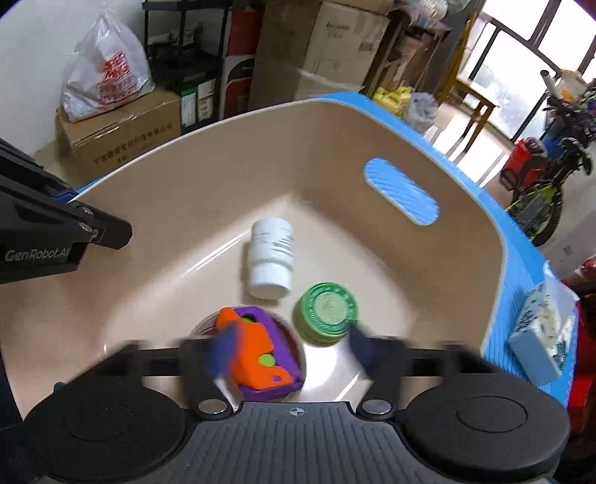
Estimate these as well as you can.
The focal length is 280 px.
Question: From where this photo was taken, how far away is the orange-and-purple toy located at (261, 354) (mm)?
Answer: Estimated at 165 millimeters.

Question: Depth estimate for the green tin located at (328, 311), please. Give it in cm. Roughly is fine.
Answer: About 22 centimeters from the camera.

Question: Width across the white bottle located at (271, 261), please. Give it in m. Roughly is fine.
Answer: Approximately 0.04 meters.

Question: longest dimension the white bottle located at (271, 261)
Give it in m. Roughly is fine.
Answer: Around 0.07 meters, longest side.

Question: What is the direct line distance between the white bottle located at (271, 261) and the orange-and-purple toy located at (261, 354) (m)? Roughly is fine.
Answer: Just about 0.08 meters.

